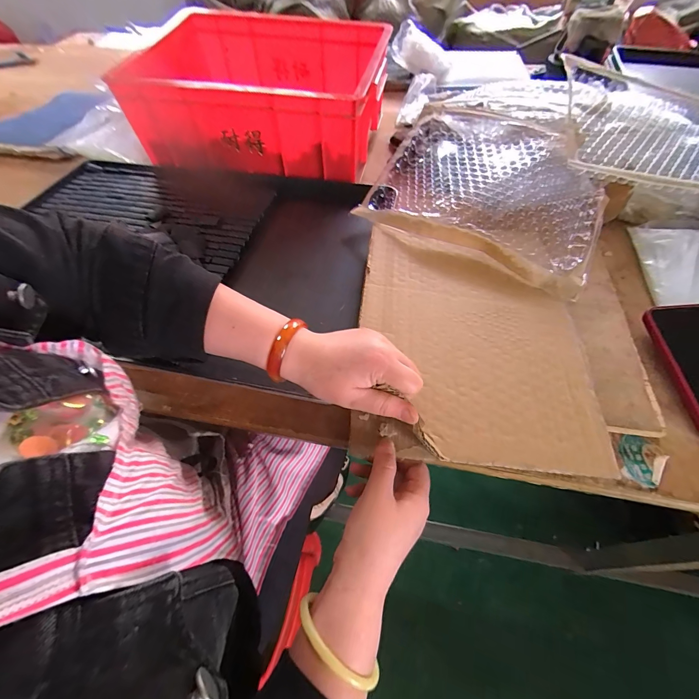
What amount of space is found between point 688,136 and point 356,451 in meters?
0.711

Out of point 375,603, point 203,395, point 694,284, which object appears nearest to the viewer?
point 375,603

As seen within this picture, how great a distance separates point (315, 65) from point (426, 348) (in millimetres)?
678

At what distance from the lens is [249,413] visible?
1.222ft

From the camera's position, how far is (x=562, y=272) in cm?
40.7

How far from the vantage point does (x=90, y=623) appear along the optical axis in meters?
0.136

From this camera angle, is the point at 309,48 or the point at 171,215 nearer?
the point at 171,215

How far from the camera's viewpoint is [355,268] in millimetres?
474

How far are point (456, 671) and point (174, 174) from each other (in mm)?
1164

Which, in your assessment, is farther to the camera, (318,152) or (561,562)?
(561,562)

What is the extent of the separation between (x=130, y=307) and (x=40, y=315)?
0.202 feet

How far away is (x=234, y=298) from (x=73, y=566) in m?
0.224

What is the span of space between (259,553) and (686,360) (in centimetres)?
55.8

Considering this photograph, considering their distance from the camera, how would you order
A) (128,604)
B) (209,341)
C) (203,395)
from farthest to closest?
1. (203,395)
2. (209,341)
3. (128,604)

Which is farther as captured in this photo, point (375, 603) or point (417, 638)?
point (417, 638)

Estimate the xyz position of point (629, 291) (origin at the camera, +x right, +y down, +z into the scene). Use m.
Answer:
(0.383, -0.079, 0.460)

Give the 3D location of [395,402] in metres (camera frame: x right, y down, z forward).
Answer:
(0.039, 0.044, 0.282)

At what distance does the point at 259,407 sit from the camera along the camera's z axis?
0.378 metres

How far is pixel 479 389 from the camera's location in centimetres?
33.3

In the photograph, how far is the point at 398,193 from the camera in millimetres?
540

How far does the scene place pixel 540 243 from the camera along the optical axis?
1.363 feet

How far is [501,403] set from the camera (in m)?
0.324

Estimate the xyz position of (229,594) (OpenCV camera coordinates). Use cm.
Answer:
(-8.6, 17.5, 23.9)
